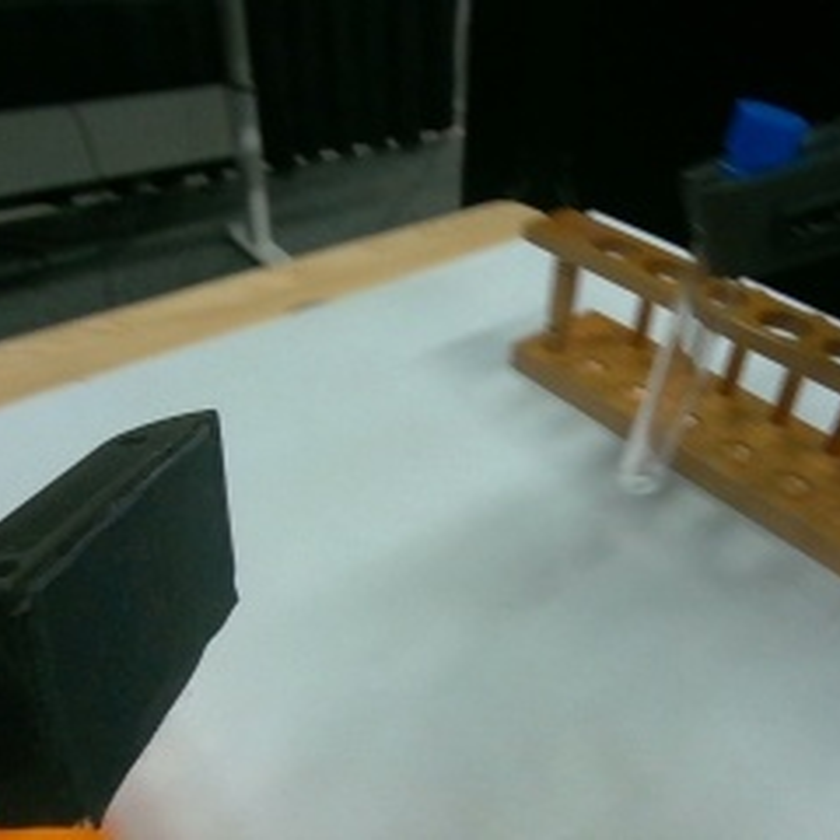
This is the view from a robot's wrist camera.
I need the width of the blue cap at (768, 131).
1.7 centimetres
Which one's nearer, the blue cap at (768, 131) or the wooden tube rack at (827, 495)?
The blue cap
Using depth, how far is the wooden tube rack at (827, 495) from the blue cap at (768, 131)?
20.5 centimetres
